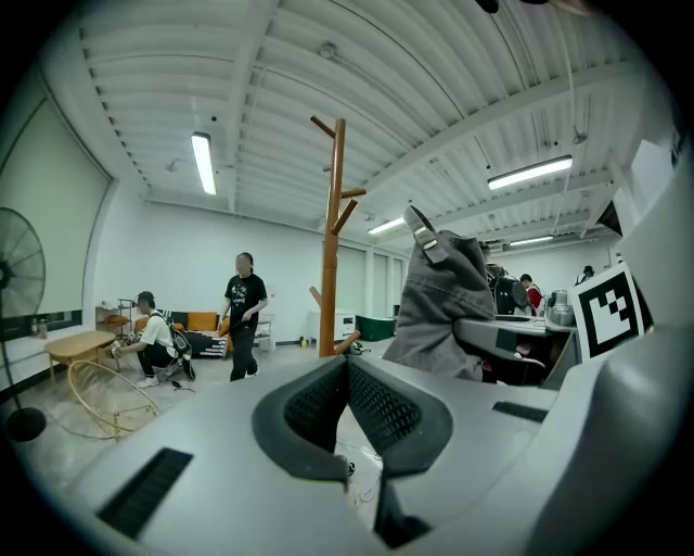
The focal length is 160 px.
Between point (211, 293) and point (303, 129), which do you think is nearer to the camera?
point (303, 129)

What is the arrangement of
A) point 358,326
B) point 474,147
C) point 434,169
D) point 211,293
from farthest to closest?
point 358,326
point 211,293
point 434,169
point 474,147

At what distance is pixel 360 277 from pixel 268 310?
369.6 centimetres

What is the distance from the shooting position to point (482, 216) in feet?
13.30

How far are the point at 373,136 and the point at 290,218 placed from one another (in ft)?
11.47

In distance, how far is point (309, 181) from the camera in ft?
10.73

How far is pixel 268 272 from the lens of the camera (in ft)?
15.12

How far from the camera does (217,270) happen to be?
3825 mm

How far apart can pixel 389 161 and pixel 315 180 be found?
1.62 metres

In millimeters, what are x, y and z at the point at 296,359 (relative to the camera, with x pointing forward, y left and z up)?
(3745, 1290, -2085)

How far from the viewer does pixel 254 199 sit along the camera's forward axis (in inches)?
148.56

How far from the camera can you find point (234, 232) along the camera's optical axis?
4.09 meters

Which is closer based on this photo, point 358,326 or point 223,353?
point 223,353

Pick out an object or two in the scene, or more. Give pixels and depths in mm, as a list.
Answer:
- stand (332, 240): 491 mm

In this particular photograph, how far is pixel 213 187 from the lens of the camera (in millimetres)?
2378

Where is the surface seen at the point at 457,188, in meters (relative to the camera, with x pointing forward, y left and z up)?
(3.090, -2.500, 2.032)

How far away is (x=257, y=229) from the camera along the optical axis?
4.45m

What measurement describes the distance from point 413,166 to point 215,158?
3655 millimetres
